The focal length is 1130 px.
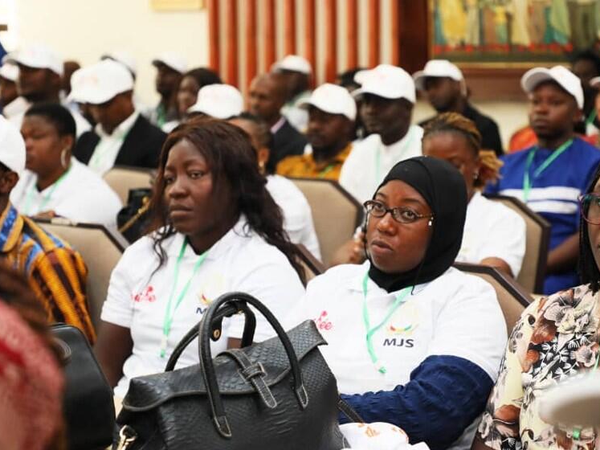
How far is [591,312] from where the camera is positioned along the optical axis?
8.06 feet

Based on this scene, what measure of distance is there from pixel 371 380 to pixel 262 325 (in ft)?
1.67

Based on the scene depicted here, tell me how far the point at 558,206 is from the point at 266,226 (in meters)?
2.00

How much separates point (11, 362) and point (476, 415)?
6.76 ft

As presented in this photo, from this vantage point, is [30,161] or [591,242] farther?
[30,161]

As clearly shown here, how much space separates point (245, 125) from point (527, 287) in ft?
6.72

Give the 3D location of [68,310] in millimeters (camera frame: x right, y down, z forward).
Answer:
(-755, 279, 3710)

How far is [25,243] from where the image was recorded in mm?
3734

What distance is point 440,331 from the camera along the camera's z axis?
289cm

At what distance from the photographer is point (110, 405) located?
211 centimetres

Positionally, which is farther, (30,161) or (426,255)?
(30,161)

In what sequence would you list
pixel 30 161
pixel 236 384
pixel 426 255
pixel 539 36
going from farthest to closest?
pixel 539 36
pixel 30 161
pixel 426 255
pixel 236 384

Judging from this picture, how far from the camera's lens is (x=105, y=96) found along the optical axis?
7.23m

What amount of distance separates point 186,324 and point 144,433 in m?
1.36

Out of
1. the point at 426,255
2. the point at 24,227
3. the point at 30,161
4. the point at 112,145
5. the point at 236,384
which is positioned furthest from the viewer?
the point at 112,145

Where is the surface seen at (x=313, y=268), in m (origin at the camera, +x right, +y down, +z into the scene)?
(0.05, 0.14, 3.72)

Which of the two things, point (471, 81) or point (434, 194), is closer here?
point (434, 194)

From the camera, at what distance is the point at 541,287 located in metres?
4.42

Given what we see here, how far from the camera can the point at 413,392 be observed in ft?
9.05

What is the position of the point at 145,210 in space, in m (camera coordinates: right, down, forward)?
(-0.59, -0.06, 4.37)

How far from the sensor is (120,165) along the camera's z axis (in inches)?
262

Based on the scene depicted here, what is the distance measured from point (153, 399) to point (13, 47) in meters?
10.6

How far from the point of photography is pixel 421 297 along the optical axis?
300cm
